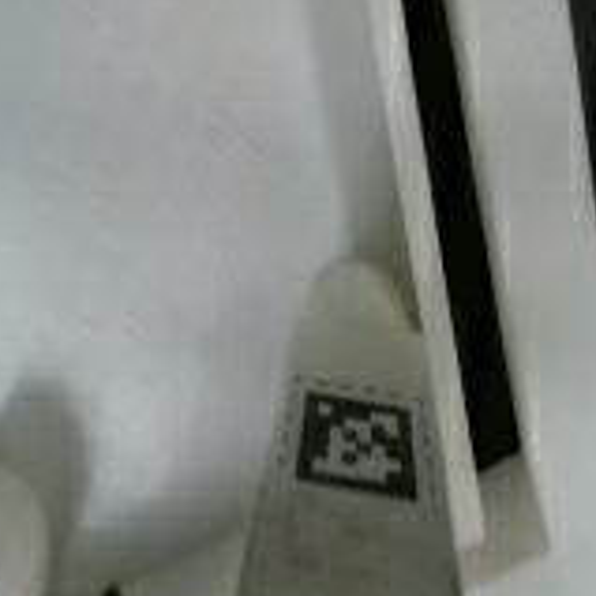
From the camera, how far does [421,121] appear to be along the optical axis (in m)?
0.15

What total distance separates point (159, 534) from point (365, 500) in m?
0.10

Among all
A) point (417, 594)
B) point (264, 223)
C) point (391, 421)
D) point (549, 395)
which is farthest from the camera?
point (264, 223)

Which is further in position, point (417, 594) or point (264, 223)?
point (264, 223)

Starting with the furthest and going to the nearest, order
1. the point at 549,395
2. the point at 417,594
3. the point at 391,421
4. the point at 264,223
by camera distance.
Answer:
the point at 264,223
the point at 549,395
the point at 391,421
the point at 417,594

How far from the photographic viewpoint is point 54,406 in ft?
0.58

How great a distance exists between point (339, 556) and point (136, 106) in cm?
10.0

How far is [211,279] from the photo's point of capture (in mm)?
165

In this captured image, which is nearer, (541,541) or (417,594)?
(417,594)

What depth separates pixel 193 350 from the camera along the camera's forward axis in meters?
0.17

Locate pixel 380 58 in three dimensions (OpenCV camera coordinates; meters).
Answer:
(0.020, -0.033, 0.146)

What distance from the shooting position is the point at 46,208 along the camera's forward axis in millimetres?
166

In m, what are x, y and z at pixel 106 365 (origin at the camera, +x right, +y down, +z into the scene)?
(-0.054, 0.011, 0.172)

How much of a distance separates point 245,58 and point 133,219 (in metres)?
0.04

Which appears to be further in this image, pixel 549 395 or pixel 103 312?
pixel 103 312

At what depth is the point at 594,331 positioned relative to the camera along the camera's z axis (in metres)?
0.13

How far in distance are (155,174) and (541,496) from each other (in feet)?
0.36

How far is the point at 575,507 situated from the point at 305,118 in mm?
86

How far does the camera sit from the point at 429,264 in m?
0.14

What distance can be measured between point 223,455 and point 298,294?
0.118ft

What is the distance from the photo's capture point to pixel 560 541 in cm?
13.9

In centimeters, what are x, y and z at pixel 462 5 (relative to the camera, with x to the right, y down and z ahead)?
(3.4, -3.3, 12.0)

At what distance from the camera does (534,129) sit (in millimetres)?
123
